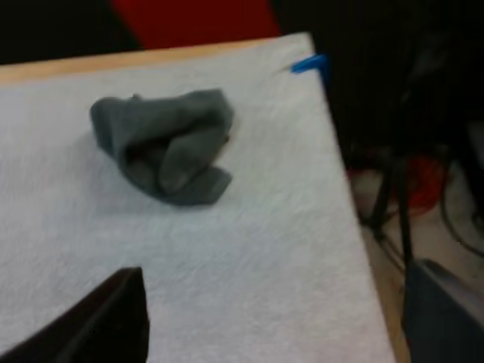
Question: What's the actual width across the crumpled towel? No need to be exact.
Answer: About 14 centimeters.

